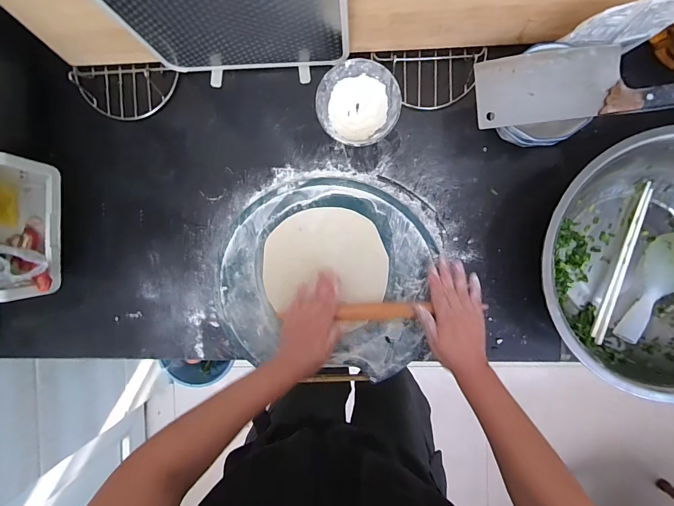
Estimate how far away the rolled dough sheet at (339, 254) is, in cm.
54.9
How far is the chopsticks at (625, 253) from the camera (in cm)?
52.1
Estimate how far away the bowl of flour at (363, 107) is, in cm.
52.7
